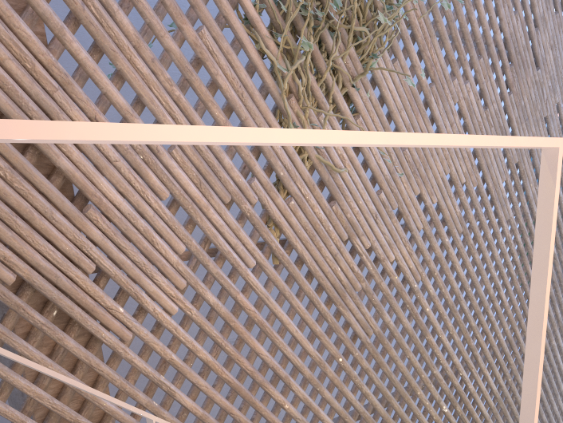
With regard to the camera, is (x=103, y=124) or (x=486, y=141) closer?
(x=103, y=124)

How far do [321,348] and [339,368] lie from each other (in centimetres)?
16

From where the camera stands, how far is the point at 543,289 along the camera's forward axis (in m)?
0.66

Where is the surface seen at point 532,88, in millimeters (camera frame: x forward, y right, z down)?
(3867, 1298, -586)

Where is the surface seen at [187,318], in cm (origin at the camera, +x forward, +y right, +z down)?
(214, -30, 32)

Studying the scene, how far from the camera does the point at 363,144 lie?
0.48 metres

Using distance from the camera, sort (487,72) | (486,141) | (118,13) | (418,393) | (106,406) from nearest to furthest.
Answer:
(486,141)
(106,406)
(118,13)
(418,393)
(487,72)

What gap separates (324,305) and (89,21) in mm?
1173

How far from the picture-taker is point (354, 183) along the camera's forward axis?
2.72 metres

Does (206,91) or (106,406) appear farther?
(206,91)

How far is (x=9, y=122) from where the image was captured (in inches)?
12.9

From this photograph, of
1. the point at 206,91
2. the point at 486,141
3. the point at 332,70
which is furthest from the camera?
the point at 332,70

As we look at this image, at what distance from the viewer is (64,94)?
1.83 m

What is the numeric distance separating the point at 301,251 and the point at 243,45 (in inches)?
24.7

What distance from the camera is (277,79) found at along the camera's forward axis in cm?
245

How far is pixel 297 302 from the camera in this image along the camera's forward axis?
244cm

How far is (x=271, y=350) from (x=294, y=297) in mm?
208

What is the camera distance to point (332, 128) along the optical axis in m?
2.63

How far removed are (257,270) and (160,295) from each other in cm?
48

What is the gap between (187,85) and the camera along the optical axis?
2.19 m

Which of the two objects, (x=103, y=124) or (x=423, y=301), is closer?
(x=103, y=124)

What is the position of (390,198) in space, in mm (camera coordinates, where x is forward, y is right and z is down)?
(2890, 442, -48)

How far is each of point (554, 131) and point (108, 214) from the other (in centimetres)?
303
